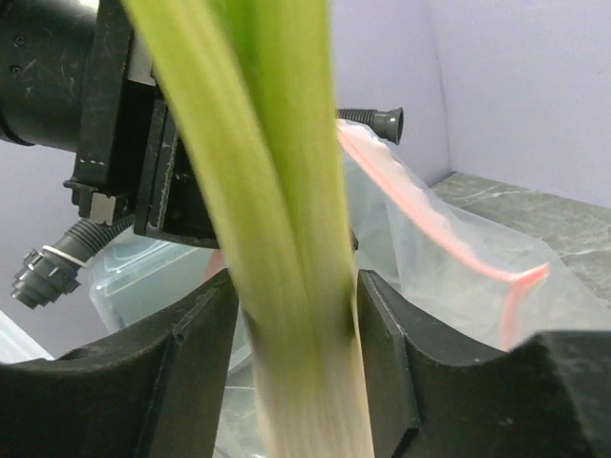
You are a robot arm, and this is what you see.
**Work out whether the spot at pixel column 298, row 180 or the spot at pixel column 411, row 374 is the more distant one. Tell me briefly.**
The spot at pixel column 298, row 180 is further.

**the spot at pixel column 32, row 127 further than 200 mm from cam
(yes/no)**
No

**the depth at the spot at pixel column 215, row 165? [mm] Tell me briefly.**
Its depth is about 104 mm.

**How much distance lies between the spot at pixel column 215, row 165 and the spot at pixel column 523, row 239, point to point? [mm] Tell me briefly.**
About 644 mm.

**Could you estimate how far the spot at pixel column 523, row 239 is from the camera? [mm] Tell me briefly.**
About 635 mm from the camera.

**The spot at pixel column 274, row 103 — depth? [mm] Tell me briefly.**
Approximately 102 mm.

**depth from camera for the spot at pixel column 178, row 279
[mm] Tell me briefly.**
507 mm or so.

